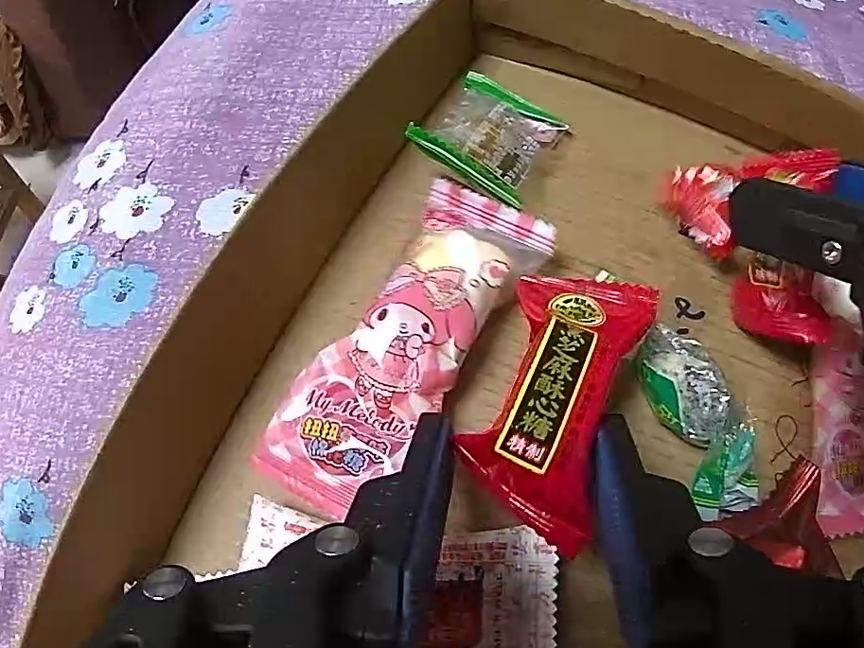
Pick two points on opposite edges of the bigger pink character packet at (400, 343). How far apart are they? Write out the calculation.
True size ≈ 2.7 cm
Edge pixels: (362, 317), (454, 382)
Size in the image = √((454 − 362)² + (382 − 317)²) = 113 px
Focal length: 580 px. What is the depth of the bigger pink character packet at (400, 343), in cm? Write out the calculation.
Depth = focal length × true size ÷ size in the image = 580 × 2.7 ÷ 113 = 13.9 cm
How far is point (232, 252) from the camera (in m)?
0.130
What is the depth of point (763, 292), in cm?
15.9
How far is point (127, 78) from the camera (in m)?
1.066
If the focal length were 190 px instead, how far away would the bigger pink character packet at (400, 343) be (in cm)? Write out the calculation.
Depth = focal length × true size ÷ size in the image = 190 × 2.7 ÷ 113 = 4.5 cm
